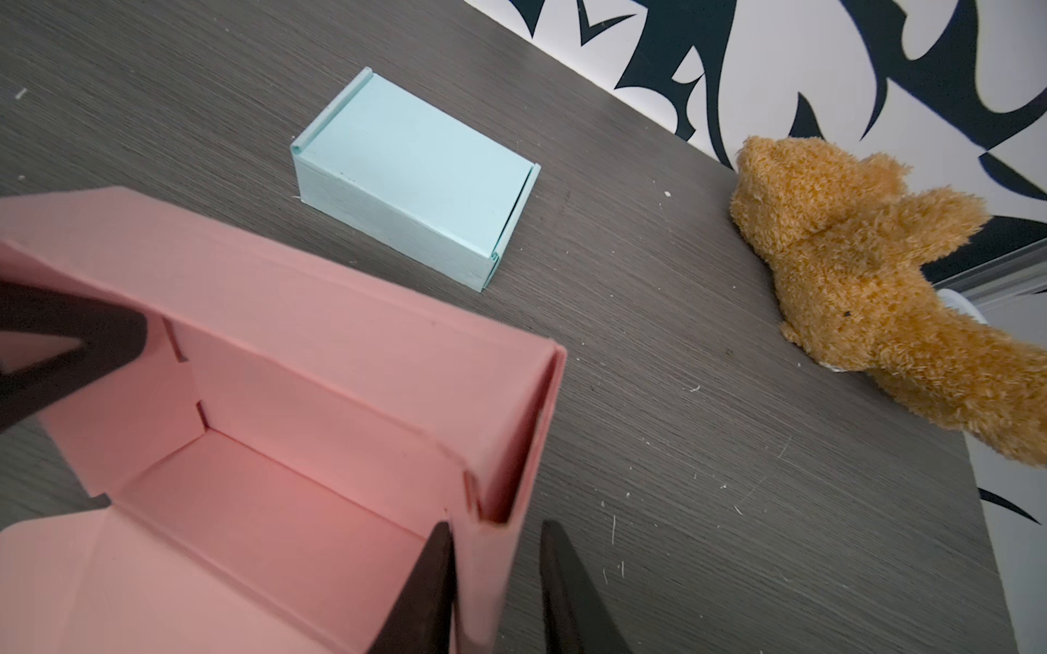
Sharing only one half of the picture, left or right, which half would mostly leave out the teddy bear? Left.
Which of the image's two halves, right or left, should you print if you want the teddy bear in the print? Right.
